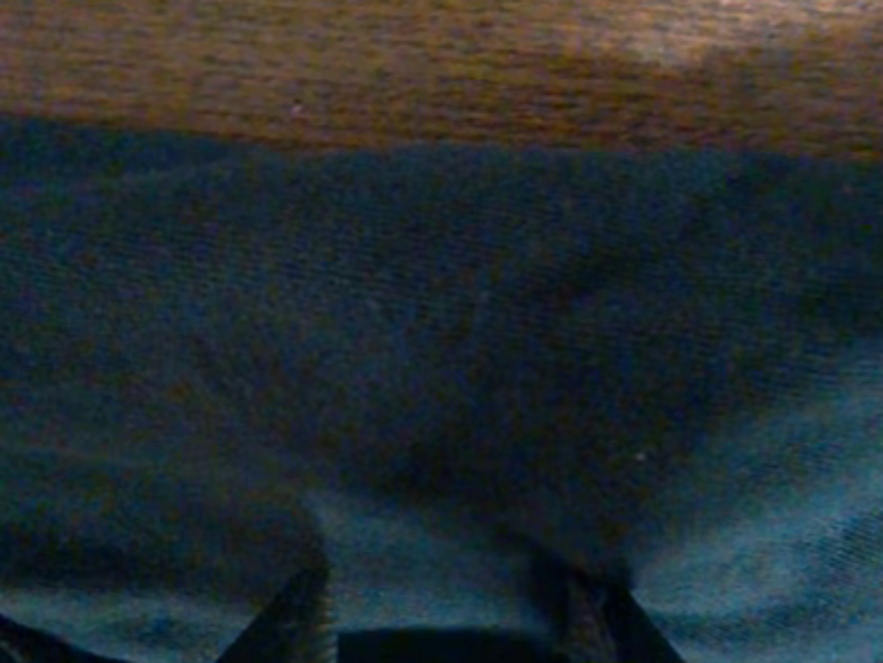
Operator: Check: the dark fabric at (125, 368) lies to the left of the end effector?
Robot: yes
Operator: How far is the dark fabric in front of your fingers, counting only the gripper's forward direction? In m, please.
Robot: 0.007 m
Operator: Measure how far the dark fabric sits above or below the gripper's centerline in the wrist view. In m, please.
Robot: 0.031 m up
